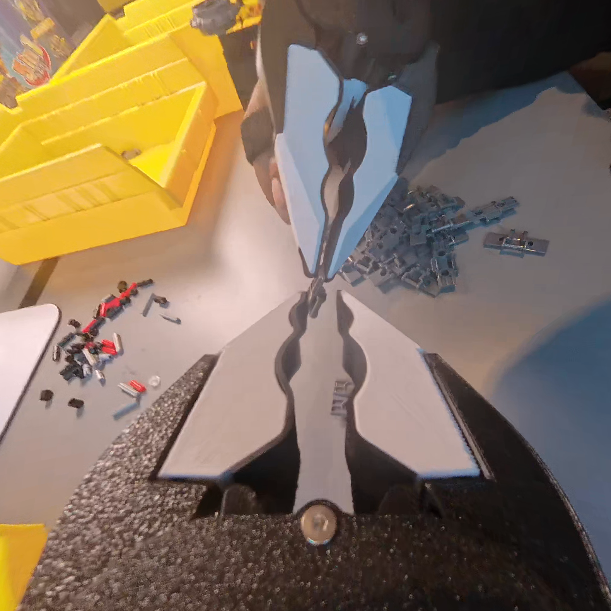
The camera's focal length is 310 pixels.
please estimate depth for the point at column 601, row 447
(in cm) Just the number.
13.7

Compute the depth of the point at column 34, row 59 in camera coordinates. (in cm) Just the number.
51.6

Work out how far the point at column 31, row 289 is from the camera's viewpoint. (in cm) Just the number.
40.2

what's the real distance the point at column 409, row 352 to the point at column 31, row 289
(in cm) Just the number.
47.3

I'd like the distance from the camera to the point at column 348, row 160. (in cm) Just the number.
18.7

Camera distance of the point at column 409, row 352 in cm? Just the number.
9.4

